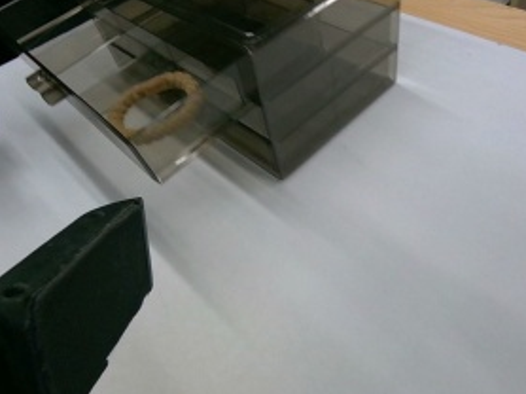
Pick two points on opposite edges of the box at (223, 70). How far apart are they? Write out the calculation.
Real size ≈ 24.7 cm
Edge pixels: (36, 70), (396, 70)
Size in the image = 396 - 36 = 360 px
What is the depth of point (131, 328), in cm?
23.4
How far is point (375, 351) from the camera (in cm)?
21.0
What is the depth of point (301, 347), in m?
0.215
